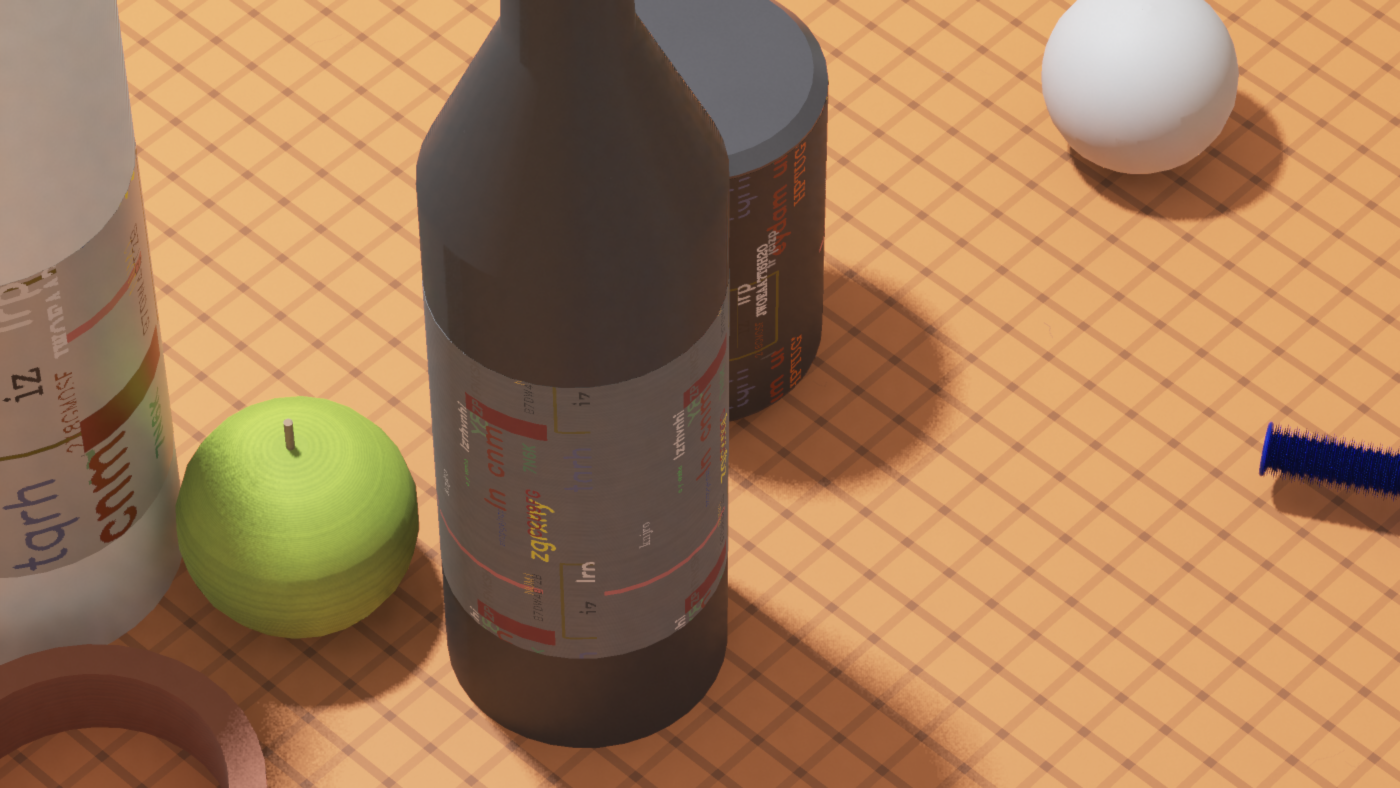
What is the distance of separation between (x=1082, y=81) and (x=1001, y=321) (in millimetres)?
72

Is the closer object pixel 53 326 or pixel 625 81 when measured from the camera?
pixel 625 81

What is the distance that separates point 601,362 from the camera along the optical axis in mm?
1208

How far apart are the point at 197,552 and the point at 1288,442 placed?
0.980 feet

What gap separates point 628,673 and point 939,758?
88mm

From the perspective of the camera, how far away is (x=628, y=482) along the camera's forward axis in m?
1.25

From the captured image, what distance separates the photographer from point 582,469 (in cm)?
123.9

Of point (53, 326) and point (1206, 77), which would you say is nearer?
point (53, 326)

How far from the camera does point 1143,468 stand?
54.73 inches

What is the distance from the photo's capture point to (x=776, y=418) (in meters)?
1.40

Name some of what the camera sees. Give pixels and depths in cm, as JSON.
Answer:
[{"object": "ball", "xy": [1140, 81], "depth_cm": 141.8}]

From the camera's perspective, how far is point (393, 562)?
1.33 meters

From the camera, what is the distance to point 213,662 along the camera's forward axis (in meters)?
1.35

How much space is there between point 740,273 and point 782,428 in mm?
67

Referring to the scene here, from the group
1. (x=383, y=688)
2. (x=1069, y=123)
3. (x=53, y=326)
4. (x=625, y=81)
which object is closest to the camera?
(x=625, y=81)

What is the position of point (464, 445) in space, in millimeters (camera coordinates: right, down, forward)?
(-59, 13, 1251)

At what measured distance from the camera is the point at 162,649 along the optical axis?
4.432 ft

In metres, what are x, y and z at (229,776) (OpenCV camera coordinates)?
(-0.122, 0.099, 1.295)
